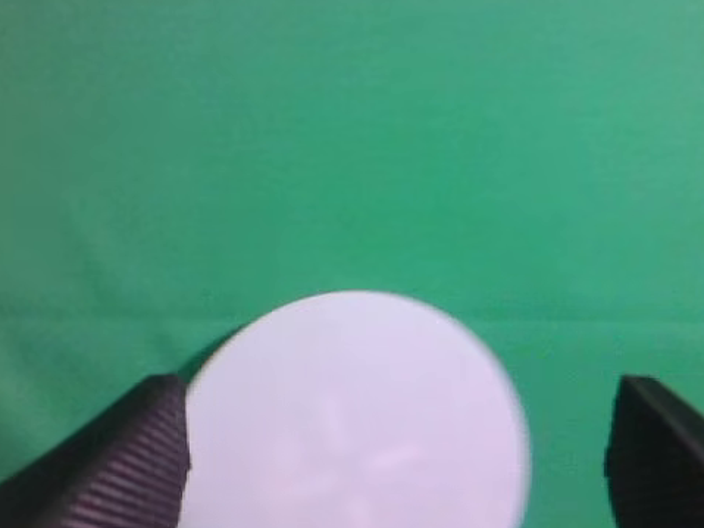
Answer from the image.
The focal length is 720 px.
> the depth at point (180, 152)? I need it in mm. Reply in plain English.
Estimated at 262 mm.
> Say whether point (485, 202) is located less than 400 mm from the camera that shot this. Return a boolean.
true
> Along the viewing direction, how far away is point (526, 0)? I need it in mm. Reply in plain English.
About 244 mm from the camera.
